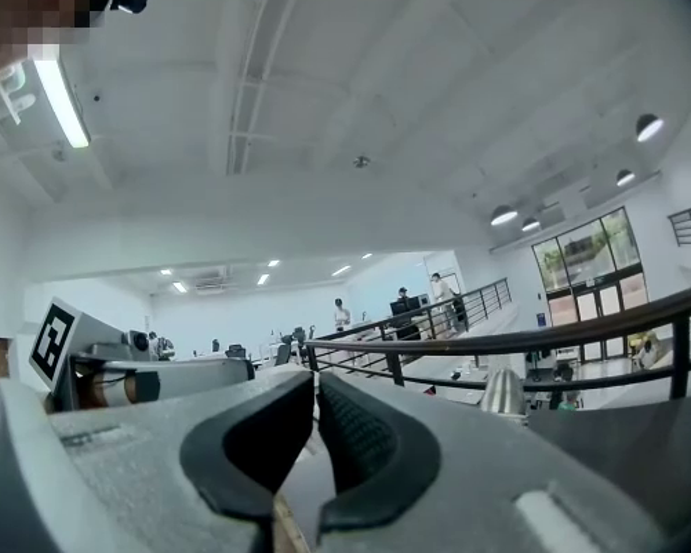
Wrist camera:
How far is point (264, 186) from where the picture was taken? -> Estimated at 261.2 cm.
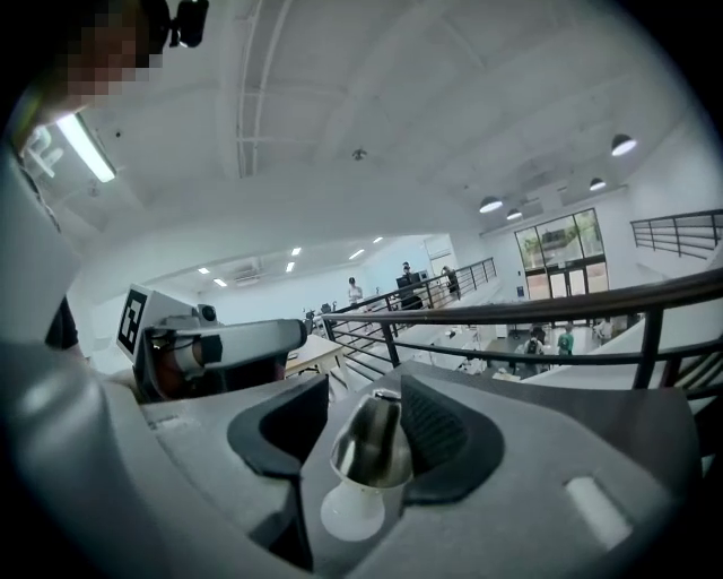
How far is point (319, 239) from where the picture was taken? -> Estimated at 260.9 cm.
